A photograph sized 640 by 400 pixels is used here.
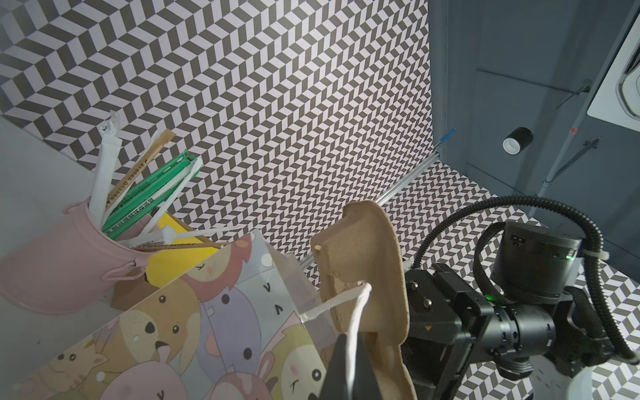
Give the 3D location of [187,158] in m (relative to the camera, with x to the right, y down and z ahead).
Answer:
(-0.250, -0.089, 0.353)

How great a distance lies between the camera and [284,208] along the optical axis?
80.0 cm

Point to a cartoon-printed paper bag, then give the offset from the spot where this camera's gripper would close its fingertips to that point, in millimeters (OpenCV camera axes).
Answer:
(174, 329), offset (-115, 19, 57)

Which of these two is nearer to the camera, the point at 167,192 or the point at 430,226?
the point at 167,192

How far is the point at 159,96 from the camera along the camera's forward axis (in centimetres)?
46.4

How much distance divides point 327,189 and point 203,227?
43.5 centimetres

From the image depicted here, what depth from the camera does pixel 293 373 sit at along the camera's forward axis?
0.13 m

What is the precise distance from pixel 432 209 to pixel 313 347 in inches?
35.73

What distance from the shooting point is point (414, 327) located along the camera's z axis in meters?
0.16

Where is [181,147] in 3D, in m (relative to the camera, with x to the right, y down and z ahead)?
(-0.391, -0.160, 0.532)

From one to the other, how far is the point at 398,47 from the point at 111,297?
88.1cm

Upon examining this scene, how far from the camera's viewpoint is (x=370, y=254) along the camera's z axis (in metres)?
0.16

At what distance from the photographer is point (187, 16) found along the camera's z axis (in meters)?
0.43

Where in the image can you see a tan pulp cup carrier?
(364, 249)

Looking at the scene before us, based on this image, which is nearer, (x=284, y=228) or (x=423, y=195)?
(x=284, y=228)

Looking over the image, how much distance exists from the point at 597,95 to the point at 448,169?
132.5 centimetres

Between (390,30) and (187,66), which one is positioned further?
(390,30)

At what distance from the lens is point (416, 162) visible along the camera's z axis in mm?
1066

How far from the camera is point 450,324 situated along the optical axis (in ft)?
0.53
